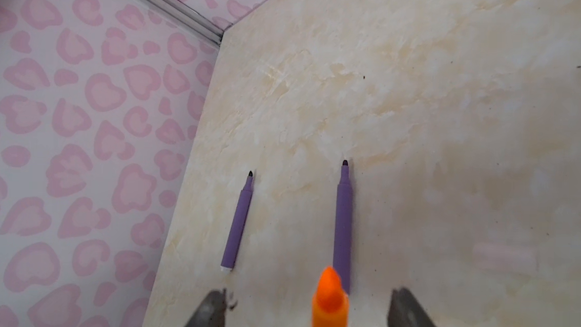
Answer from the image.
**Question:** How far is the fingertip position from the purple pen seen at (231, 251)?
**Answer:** Roughly 379 mm.

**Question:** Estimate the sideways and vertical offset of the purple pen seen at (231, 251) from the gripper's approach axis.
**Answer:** Left by 91 mm, down by 261 mm.

